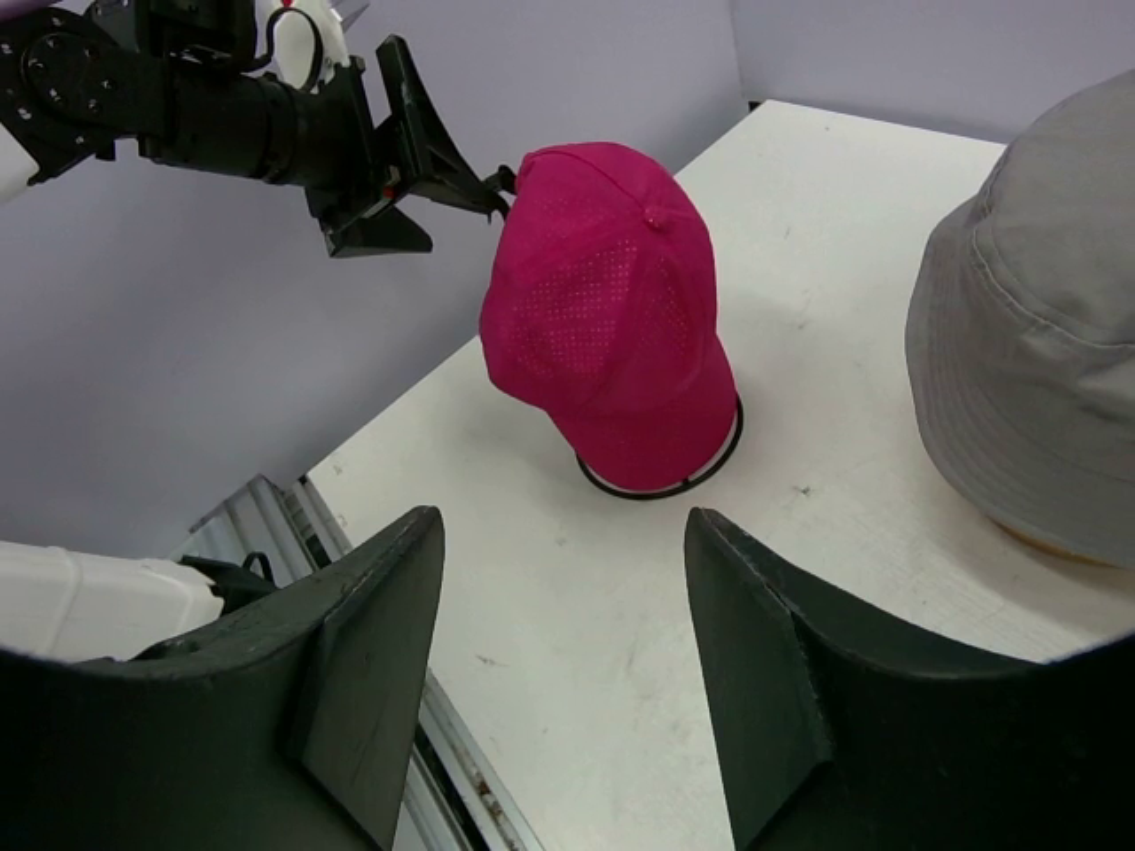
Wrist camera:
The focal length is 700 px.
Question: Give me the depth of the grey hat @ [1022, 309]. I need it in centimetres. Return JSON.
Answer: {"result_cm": 29.8}

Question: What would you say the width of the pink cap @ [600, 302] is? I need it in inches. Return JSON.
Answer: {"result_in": 5.9}

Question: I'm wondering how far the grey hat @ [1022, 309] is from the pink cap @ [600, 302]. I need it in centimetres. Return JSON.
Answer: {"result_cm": 21.0}

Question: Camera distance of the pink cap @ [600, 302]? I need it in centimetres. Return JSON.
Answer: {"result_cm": 40.9}

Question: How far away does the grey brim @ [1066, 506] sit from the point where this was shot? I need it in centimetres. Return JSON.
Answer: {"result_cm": 34.1}

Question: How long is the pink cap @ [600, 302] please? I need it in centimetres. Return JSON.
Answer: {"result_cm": 25.0}

